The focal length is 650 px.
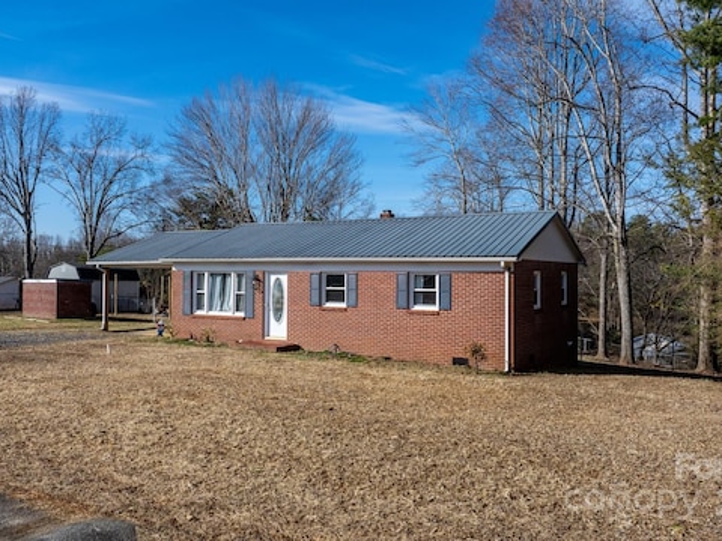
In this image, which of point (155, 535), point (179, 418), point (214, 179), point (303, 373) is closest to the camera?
point (155, 535)

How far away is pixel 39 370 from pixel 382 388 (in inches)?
273

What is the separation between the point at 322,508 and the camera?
5362mm

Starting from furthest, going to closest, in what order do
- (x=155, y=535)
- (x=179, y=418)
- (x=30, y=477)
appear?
(x=179, y=418), (x=30, y=477), (x=155, y=535)

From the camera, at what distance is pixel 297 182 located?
3812 cm

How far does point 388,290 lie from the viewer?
52.3 feet

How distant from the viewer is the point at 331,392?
10.9 meters

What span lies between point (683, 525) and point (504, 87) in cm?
2052

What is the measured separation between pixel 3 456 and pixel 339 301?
35.5ft

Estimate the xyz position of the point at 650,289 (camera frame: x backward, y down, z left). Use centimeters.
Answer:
(-2948, 84, -1295)

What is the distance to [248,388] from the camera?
11.1 m

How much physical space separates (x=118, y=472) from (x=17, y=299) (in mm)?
37078

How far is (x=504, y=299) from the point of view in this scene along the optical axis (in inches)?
570

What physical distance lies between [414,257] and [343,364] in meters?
2.97

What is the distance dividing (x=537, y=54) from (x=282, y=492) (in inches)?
833

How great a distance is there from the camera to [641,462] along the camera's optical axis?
22.7 ft

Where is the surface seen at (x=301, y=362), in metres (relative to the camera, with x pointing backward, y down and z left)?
(-15.02, 2.13, 1.37)

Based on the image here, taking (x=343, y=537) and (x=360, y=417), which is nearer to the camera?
(x=343, y=537)

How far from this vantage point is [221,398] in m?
10.0

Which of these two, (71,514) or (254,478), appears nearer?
(71,514)

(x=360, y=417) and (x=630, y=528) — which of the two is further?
(x=360, y=417)

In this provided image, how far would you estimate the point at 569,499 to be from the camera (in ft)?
18.4

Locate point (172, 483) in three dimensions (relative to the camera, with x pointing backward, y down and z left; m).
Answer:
(-5.99, 1.96, 1.74)
